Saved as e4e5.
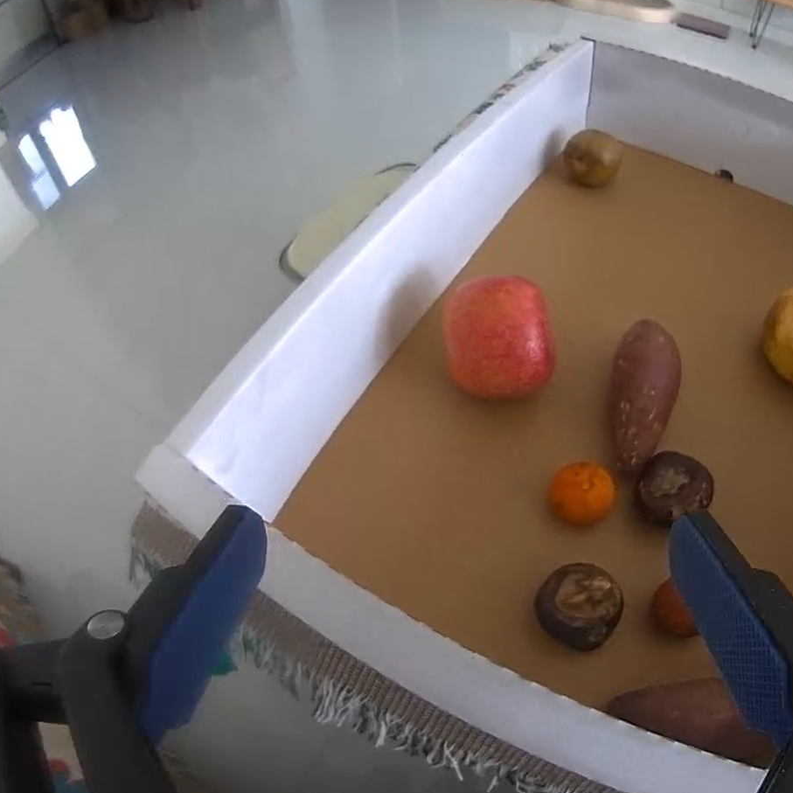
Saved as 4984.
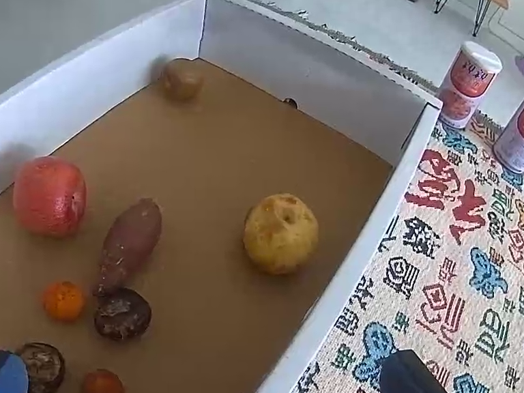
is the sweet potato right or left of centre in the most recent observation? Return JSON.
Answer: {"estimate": "left"}
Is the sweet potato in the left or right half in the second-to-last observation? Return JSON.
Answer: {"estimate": "right"}
